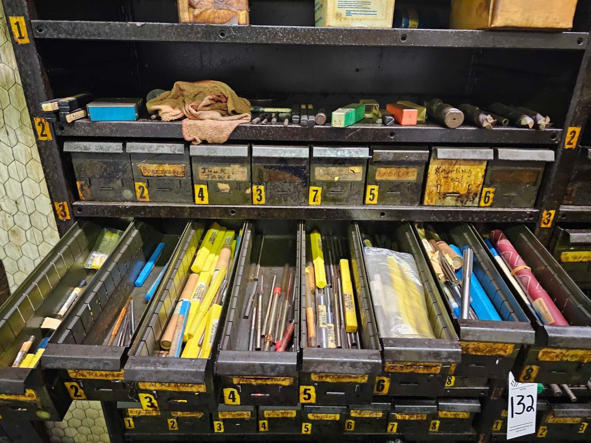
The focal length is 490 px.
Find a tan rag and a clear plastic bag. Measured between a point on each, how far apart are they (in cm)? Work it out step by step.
Tan rag: pixel (203, 110), depth: about 84.7 cm
Clear plastic bag: pixel (397, 295), depth: about 82.7 cm
Offset across the image: about 45.8 cm
Depth offset = 84.7 - 82.7 = 2.0 cm
Distance = sqrt(offset across the image^2 + depth offset^2) = sqrt(45.8^2 + 2.0^2) = 45.8 cm
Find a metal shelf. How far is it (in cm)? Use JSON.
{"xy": [317, 133], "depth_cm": 82.3}
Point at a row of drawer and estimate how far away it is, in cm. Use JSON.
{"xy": [308, 176], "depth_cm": 87.3}
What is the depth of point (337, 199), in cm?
89.4
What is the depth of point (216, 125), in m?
0.82
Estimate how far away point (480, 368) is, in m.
0.75
